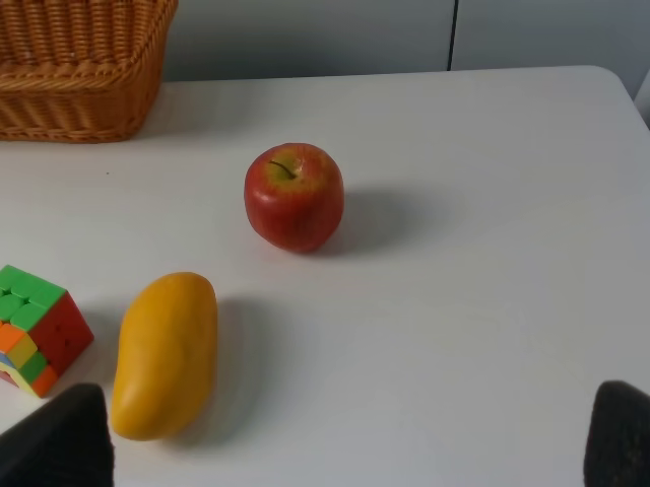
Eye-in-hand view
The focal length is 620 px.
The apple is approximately 0.07 meters in width.
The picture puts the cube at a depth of 0.40 meters.
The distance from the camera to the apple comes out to 0.45 meters.
